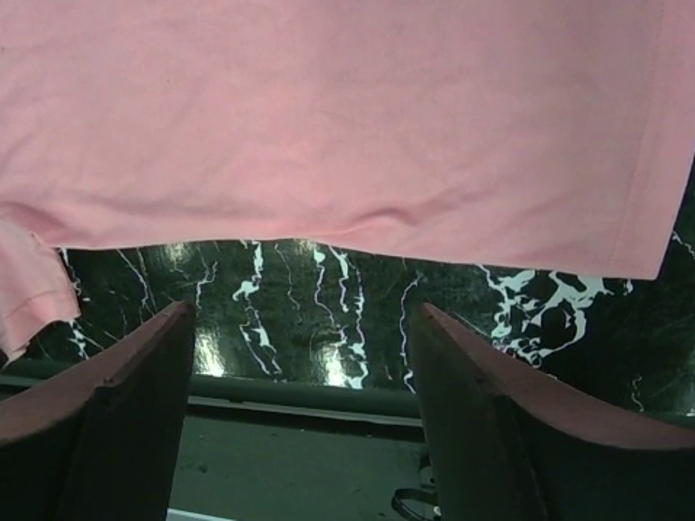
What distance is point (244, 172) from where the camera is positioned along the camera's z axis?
1.051 feet

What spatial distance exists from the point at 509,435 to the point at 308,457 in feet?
1.235

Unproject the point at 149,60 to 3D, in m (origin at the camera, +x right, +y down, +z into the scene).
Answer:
(-0.107, -0.108, 0.296)

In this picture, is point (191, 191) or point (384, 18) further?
point (191, 191)

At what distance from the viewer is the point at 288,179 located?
0.317 metres

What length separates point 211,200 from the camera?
336mm

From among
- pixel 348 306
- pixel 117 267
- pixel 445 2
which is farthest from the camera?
pixel 117 267

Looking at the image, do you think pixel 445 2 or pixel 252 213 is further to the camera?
pixel 252 213

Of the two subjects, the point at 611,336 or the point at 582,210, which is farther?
the point at 611,336

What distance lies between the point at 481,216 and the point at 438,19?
3.97 inches

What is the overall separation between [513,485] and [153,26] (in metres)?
0.283

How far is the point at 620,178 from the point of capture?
10.84 inches

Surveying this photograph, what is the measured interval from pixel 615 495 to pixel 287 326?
32.6cm

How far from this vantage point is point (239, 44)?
11.03 inches

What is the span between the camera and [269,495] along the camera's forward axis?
1.529 feet

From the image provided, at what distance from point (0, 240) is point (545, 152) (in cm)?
37.0

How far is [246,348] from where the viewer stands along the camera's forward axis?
0.393 meters

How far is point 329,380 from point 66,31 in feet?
0.877

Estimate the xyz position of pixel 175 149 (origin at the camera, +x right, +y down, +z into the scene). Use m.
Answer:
(-0.100, -0.065, 0.323)

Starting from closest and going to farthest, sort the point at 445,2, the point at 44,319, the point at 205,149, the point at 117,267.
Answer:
the point at 445,2 < the point at 205,149 < the point at 117,267 < the point at 44,319

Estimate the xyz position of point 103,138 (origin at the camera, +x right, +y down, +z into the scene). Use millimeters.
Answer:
(-147, -73, 331)

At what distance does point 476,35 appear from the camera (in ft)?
0.837

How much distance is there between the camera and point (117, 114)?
1.048 feet
